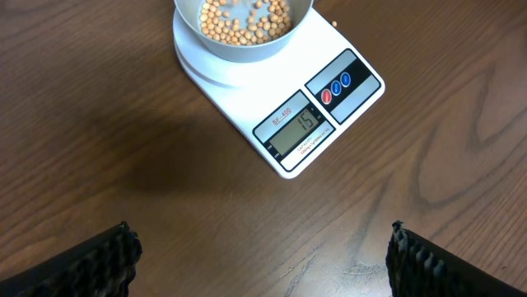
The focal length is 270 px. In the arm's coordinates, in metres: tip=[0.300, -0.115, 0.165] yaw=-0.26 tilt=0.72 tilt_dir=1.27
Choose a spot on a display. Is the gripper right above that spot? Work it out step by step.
Display: pixel (305, 123)
Where the gripper would land: (257, 228)
Offset right in the picture ≈ 0.046 m
Offset up in the picture ≈ 0.101 m
Picture right, in the arm's axes = (cos(yaw), sin(yaw)) = (cos(-0.26), sin(-0.26)) = (0.966, -0.257)
Picture up, in the arm's axes = (-sin(yaw), cos(yaw)) = (0.257, 0.966)
Move = offset right × picture right + offset up × picture up = 0.046 × (0.966, -0.257) + 0.101 × (0.257, 0.966) = (0.070, 0.086) m
Target = tip + move = (0.300, -0.115) + (0.070, 0.086) = (0.370, -0.029) m
Distance to move = √(0.070² + 0.086²) = 0.111 m
Lined up (within 0.02 m)? 0.111 ≥ 0.02, so no
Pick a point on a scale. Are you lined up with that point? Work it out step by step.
Scale: pixel (291, 98)
Where the gripper would land: (257, 228)
Offset right in the picture ≈ 0.033 m
Offset up in the picture ≈ 0.126 m
Picture right, in the arm's axes = (cos(yaw), sin(yaw)) = (cos(-0.26), sin(-0.26)) = (0.966, -0.257)
Picture up, in the arm's axes = (-sin(yaw), cos(yaw)) = (0.257, 0.966)
Move = offset right × picture right + offset up × picture up = 0.033 × (0.966, -0.257) + 0.126 × (0.257, 0.966) = (0.064, 0.113) m
Target = tip + move = (0.300, -0.115) + (0.064, 0.113) = (0.364, -0.002) m
Distance to move = √(0.064² + 0.113²) = 0.130 m
Lined up (within 0.02 m)? 0.130 ≥ 0.02, so no
